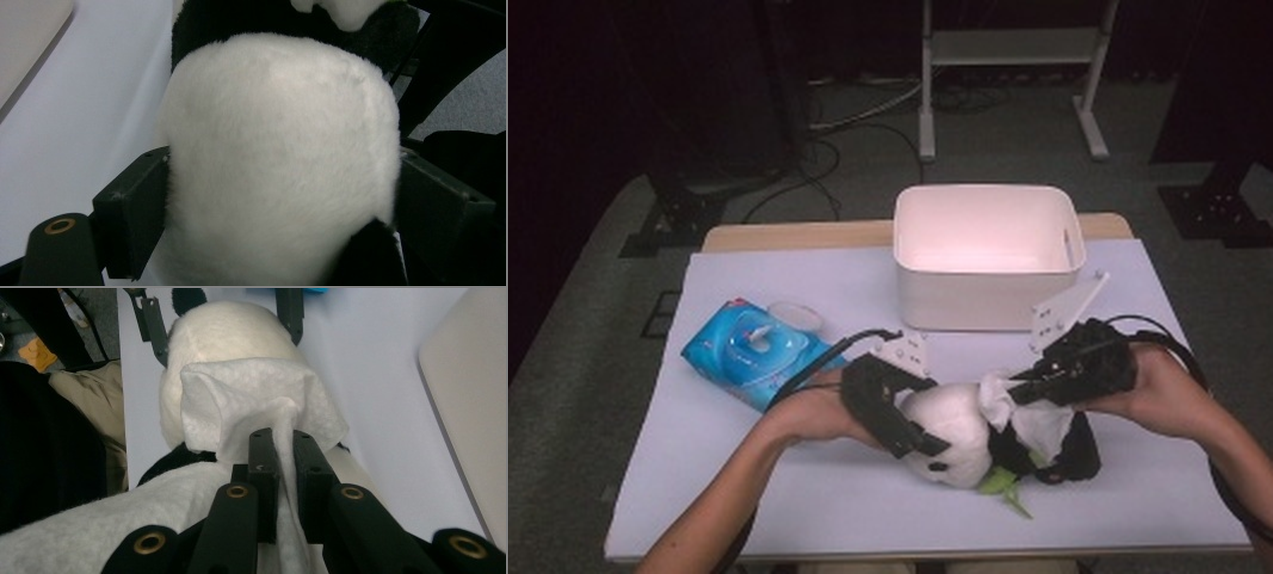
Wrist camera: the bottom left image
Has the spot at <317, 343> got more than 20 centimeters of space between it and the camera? yes
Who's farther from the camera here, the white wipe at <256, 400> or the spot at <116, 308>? spot at <116, 308>
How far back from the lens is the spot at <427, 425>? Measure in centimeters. 26.0
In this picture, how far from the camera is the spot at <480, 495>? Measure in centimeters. 22.3
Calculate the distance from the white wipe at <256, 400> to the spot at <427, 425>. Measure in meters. 0.221
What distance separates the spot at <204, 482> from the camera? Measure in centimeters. 11.3
